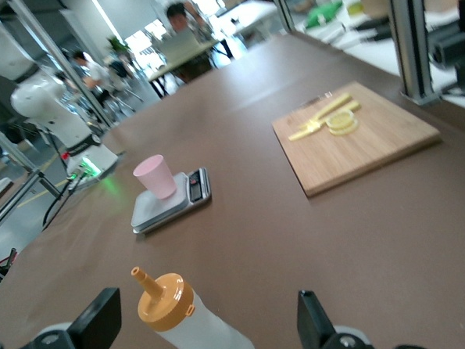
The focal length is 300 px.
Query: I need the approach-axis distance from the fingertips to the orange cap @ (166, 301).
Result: About 111 mm along the axis.
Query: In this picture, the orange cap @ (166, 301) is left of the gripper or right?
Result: Going by the photo, left.
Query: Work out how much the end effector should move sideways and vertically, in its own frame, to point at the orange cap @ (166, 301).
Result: Go 49 mm to the left and 61 mm down.
